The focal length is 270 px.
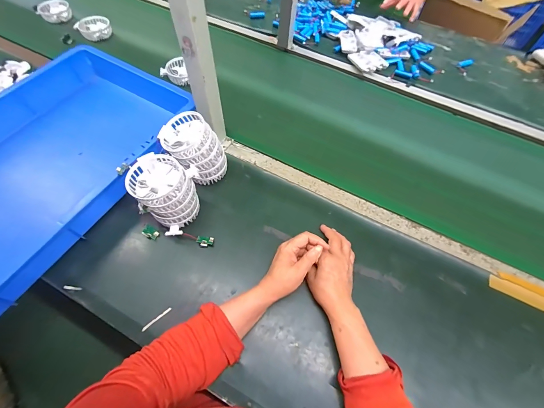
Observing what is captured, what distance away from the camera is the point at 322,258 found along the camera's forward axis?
0.463m

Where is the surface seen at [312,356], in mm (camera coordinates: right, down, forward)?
(65, 245, 438)

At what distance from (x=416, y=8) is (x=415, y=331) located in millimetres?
908

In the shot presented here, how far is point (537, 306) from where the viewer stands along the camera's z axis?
464 mm

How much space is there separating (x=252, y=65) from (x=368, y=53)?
1.194ft

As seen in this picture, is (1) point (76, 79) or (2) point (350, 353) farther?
(1) point (76, 79)

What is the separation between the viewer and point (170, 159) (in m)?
0.479

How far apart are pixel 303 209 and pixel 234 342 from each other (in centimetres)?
27.9

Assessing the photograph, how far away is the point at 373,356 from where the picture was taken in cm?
39.9

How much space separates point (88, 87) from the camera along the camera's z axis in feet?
2.300

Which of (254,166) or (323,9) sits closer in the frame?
(254,166)

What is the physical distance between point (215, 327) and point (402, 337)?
0.310 metres

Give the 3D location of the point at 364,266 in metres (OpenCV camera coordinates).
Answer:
(0.173, 0.117, 0.508)

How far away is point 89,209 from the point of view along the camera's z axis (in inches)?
19.51

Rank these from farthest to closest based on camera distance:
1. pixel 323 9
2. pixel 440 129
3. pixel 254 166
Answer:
1. pixel 323 9
2. pixel 440 129
3. pixel 254 166

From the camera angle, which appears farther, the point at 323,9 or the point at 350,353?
the point at 323,9

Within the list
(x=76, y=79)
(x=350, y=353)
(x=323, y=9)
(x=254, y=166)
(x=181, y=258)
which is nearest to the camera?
(x=350, y=353)

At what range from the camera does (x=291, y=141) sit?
743 mm

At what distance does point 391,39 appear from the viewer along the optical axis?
82.3 centimetres

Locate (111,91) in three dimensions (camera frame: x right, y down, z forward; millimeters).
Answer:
(-431, -302, 729)

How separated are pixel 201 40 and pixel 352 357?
54.8 cm

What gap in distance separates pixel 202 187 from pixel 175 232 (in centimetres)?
11.9

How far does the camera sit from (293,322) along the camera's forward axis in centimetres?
46.5
